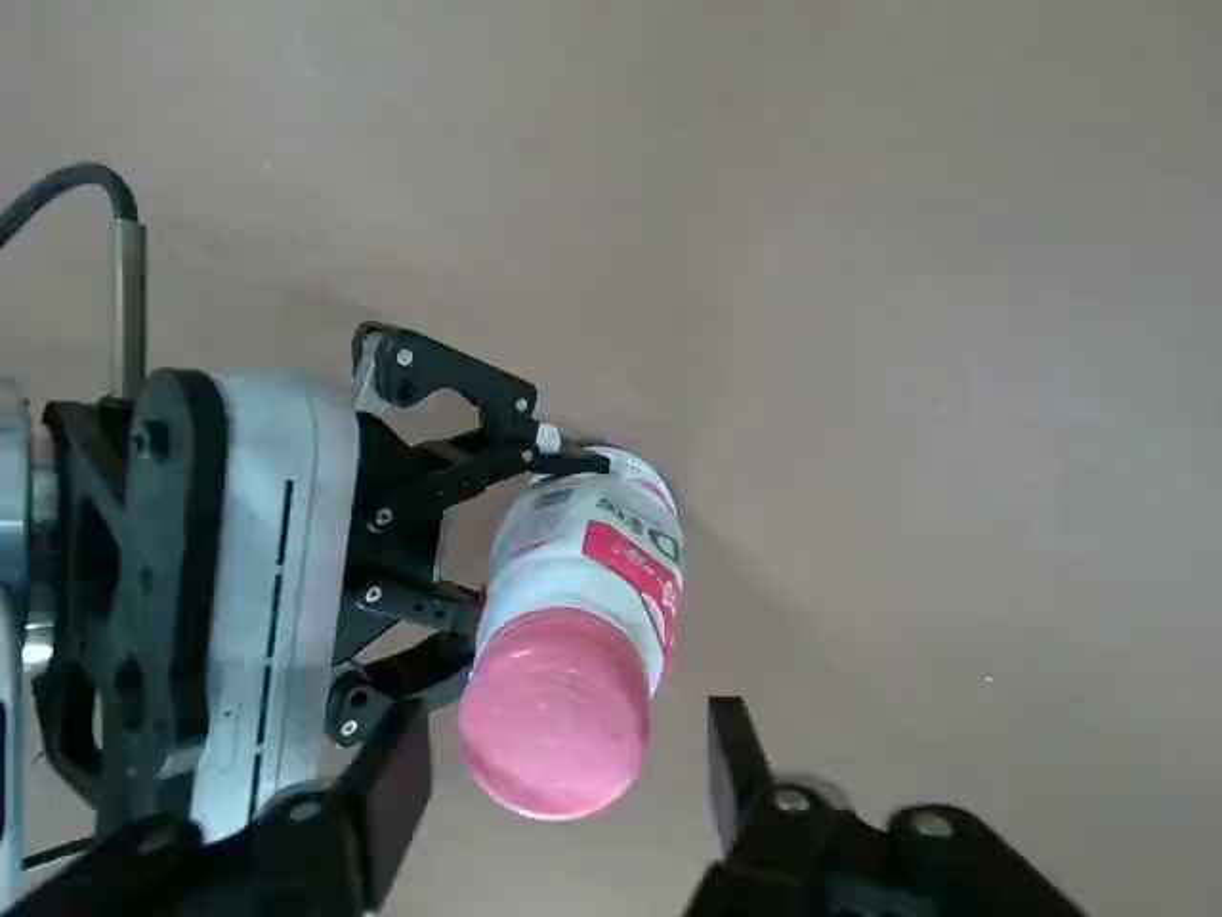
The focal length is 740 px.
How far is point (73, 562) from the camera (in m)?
0.146
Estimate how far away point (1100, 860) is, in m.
0.355
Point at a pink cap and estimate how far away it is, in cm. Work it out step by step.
Pixel: (554, 711)
Edges: (553, 608), (553, 818)
Size in pixels = 818 - 608 = 210 px
Real size ≈ 4.0 cm
Depth = focal length · real size / size in pixels = 740 · 4.0 / 210 = 14.1 cm
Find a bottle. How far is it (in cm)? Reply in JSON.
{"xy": [575, 639], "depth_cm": 14.7}
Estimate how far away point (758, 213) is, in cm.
31.7
